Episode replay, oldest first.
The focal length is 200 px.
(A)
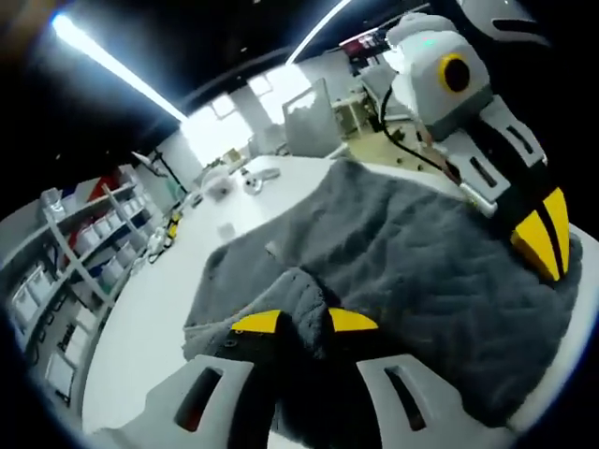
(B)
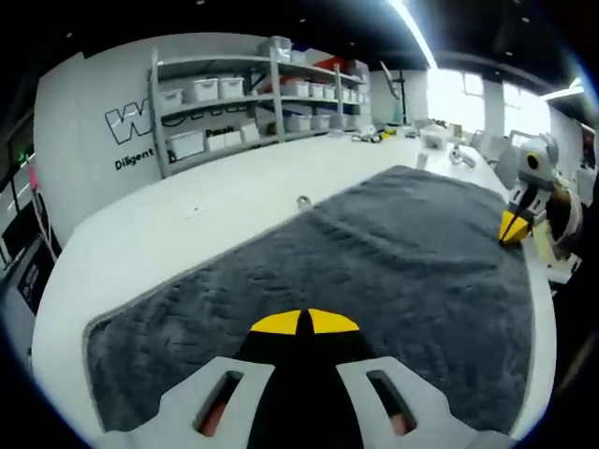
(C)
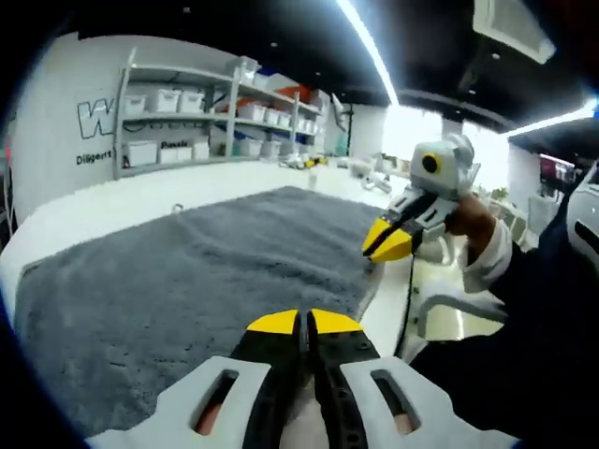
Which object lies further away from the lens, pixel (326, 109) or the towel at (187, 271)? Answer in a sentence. Ranking pixel (326, 109) and the towel at (187, 271) by depth, the farther comes out as pixel (326, 109).
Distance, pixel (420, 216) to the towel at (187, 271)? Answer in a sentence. A string stretched from pixel (420, 216) to the towel at (187, 271) would measure 27.2cm.
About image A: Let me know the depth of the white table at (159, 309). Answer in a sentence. Along the camera's viewing axis, the white table at (159, 309) is 31.5cm out.
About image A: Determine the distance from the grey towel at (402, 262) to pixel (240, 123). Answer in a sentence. The real-world distance between the grey towel at (402, 262) and pixel (240, 123) is approximately 593.6cm.
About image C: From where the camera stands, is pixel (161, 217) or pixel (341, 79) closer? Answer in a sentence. When pixel (161, 217) and pixel (341, 79) are compared by distance to the camera, the closer is pixel (161, 217).
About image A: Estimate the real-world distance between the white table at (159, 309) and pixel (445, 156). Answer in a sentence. The direct distance between the white table at (159, 309) and pixel (445, 156) works out to 51.6cm.
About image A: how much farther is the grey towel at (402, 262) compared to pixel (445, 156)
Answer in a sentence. The front-to-back separation from pixel (445, 156) back to the grey towel at (402, 262) is 3.3cm.
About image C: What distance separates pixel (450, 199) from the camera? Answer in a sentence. Along the camera's viewing axis, pixel (450, 199) is 20.0cm out.
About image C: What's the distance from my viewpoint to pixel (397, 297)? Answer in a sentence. From where the picture was taken, pixel (397, 297) is about 18.0cm away.
